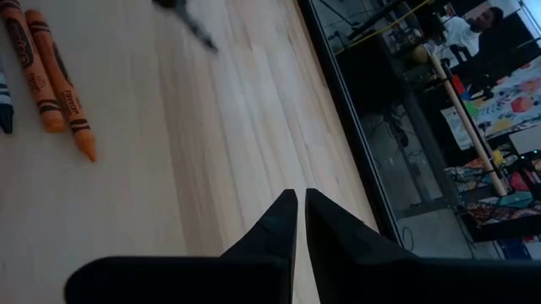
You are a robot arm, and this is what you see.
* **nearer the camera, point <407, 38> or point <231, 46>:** point <231, 46>
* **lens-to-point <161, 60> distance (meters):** 0.210
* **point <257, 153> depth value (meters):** 0.249
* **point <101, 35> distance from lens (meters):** 0.181
